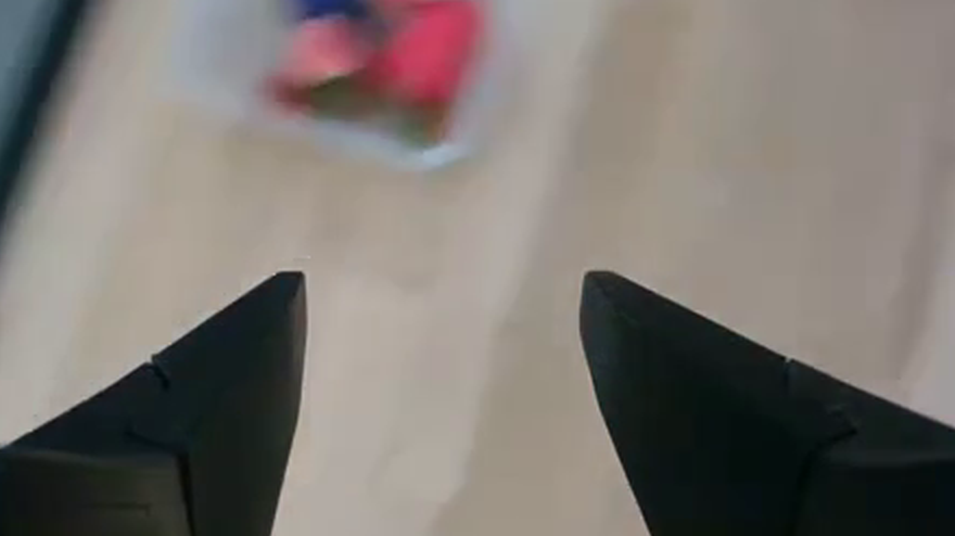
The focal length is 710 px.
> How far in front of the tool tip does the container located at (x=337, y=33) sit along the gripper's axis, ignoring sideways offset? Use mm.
274 mm
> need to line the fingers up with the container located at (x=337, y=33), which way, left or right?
left
